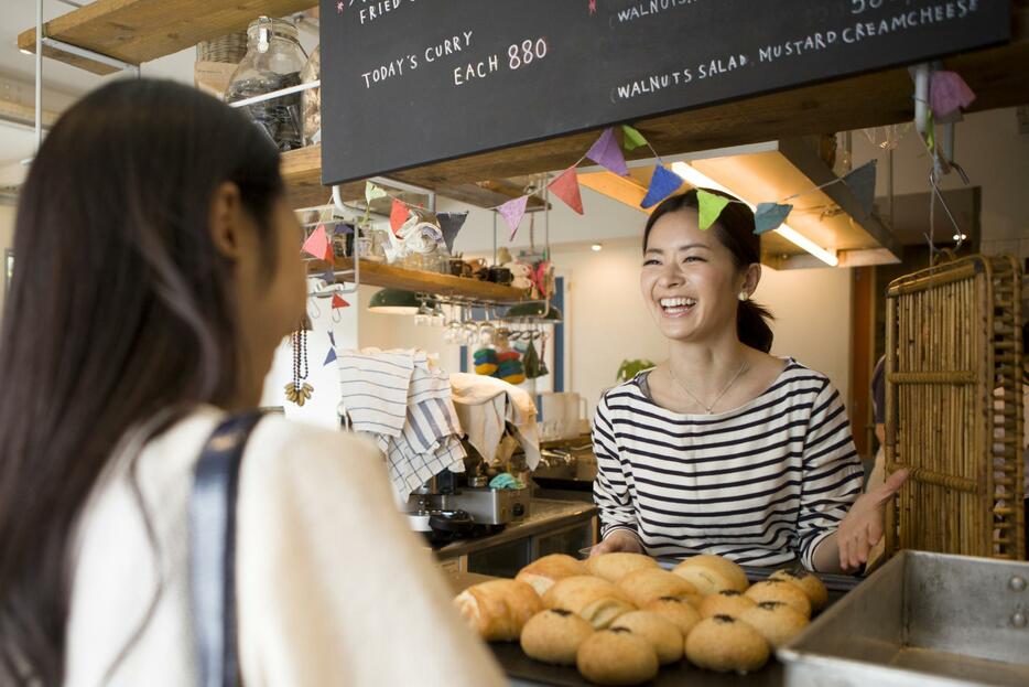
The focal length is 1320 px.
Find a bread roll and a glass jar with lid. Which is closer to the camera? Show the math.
Bread roll: pixel (588, 599), depth ≈ 185.5 cm
Glass jar with lid: pixel (271, 76), depth ≈ 263.9 cm
Comparison: 185.5 < 263.9
Closer: bread roll
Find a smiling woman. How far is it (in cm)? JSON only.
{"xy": [726, 419], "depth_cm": 242.6}
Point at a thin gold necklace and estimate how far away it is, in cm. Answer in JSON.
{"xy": [717, 397], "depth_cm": 248.1}
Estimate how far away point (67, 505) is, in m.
1.400
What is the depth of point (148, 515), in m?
1.384
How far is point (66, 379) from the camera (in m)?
1.411
